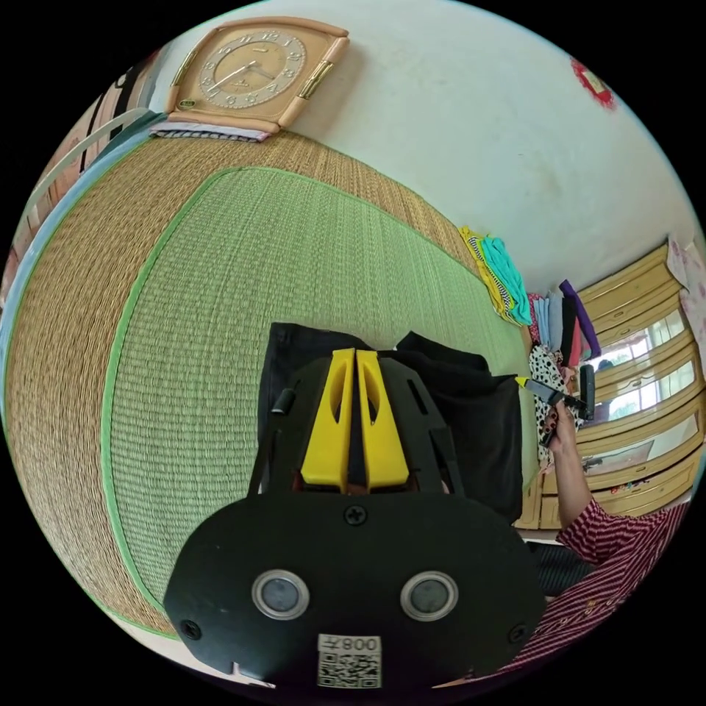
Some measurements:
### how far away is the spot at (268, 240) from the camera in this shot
about 227 millimeters

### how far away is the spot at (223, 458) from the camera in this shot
about 144 millimeters

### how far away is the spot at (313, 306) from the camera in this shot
about 238 millimeters

